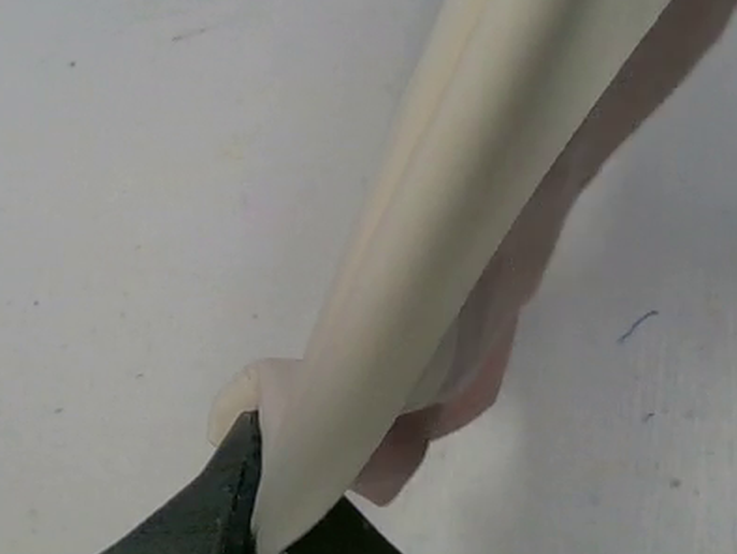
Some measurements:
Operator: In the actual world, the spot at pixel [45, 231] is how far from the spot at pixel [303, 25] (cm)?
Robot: 21.2 centimetres
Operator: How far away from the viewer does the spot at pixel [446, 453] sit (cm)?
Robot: 36.0 centimetres
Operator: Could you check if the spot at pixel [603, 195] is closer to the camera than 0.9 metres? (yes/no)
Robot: Yes
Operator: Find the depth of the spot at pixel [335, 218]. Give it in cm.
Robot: 41.8 centimetres
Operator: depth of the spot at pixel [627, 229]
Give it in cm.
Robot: 38.3 centimetres
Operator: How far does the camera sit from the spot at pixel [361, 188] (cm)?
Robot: 42.1 centimetres
